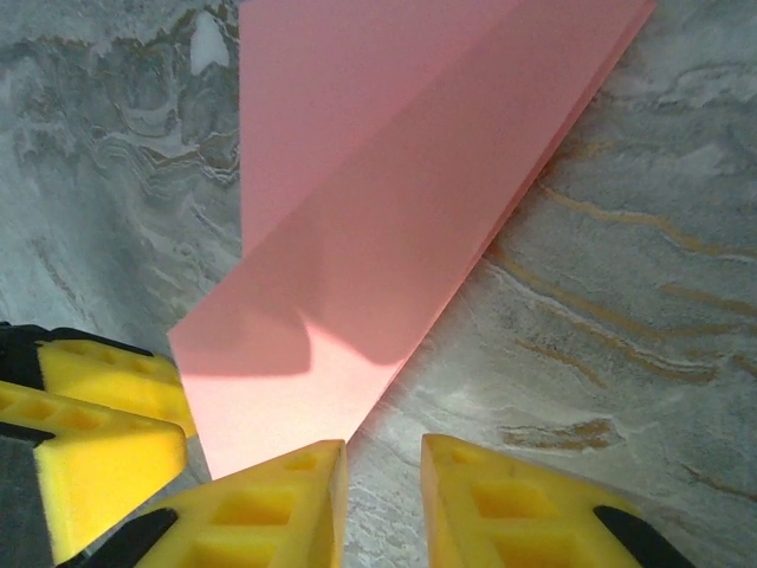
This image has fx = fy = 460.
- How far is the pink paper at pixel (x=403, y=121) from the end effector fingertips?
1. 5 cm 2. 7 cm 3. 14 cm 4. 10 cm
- 2
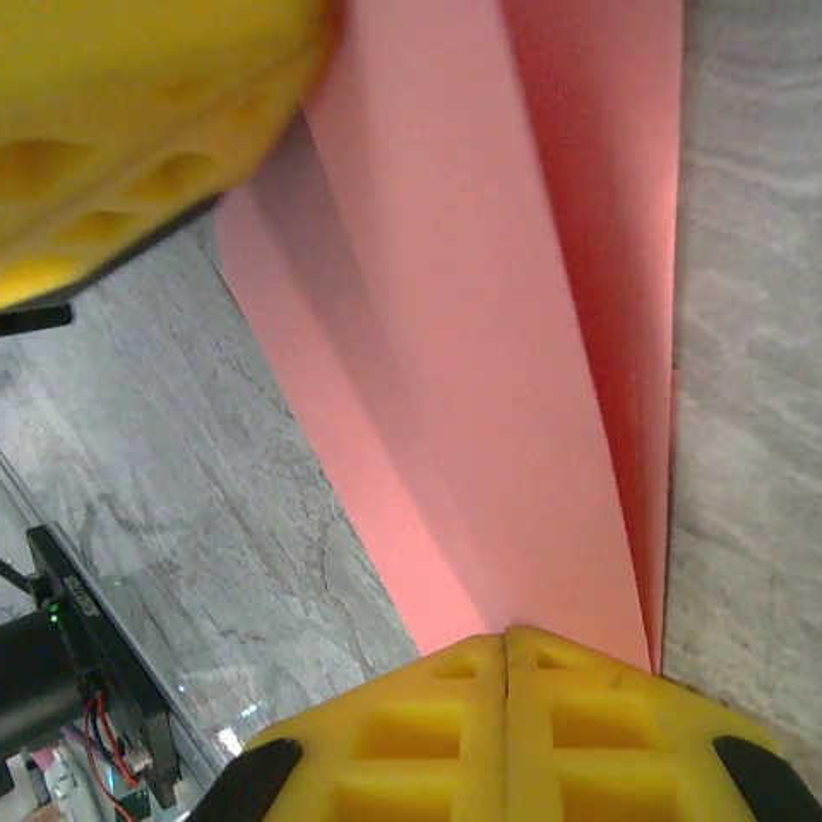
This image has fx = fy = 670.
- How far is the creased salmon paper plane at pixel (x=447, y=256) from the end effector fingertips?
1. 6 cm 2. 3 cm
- 1
